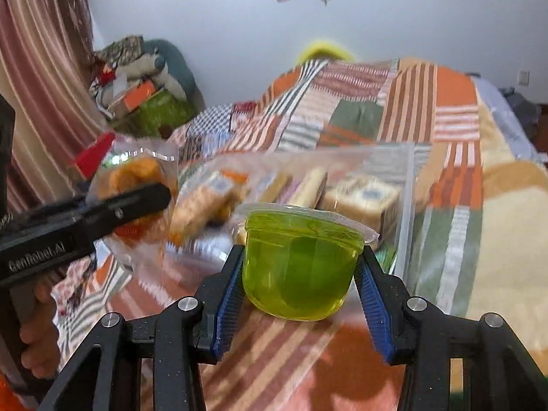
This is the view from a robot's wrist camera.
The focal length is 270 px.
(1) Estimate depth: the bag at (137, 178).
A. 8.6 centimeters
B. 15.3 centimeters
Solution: B
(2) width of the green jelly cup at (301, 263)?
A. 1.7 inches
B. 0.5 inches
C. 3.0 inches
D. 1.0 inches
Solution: A
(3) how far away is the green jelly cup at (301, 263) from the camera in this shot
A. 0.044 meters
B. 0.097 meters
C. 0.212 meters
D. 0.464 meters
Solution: B
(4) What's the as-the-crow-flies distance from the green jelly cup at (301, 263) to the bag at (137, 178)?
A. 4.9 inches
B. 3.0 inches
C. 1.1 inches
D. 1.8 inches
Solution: A
